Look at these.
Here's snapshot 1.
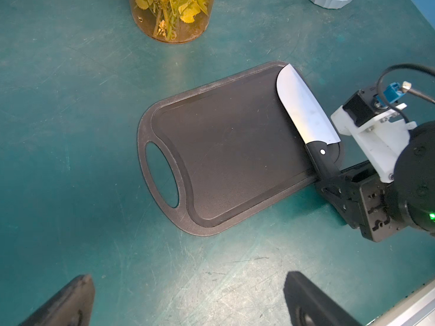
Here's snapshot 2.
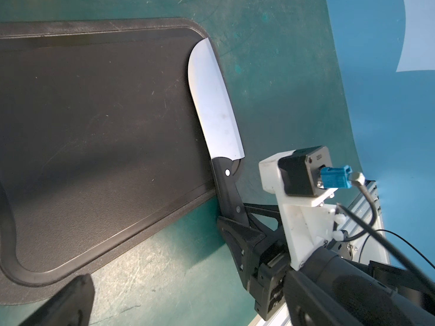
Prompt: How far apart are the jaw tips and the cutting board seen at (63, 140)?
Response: It's 15 cm.

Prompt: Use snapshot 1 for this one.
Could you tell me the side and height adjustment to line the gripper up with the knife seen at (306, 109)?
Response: The move is 19 cm to the right and 1 cm up.

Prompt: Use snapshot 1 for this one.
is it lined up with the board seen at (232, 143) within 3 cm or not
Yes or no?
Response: No

